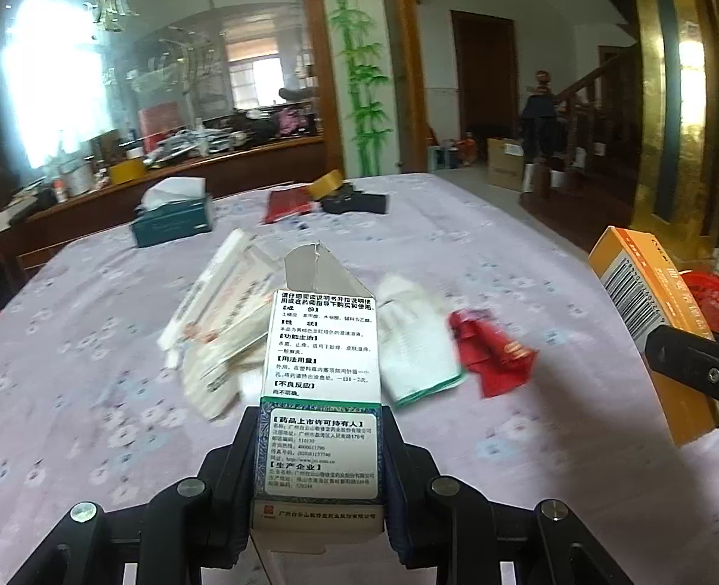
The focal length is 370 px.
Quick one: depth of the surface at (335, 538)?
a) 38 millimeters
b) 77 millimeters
b)
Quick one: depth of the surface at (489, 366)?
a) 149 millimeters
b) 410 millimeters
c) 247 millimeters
c)
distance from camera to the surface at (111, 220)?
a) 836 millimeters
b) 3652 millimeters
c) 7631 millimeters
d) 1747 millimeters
a)
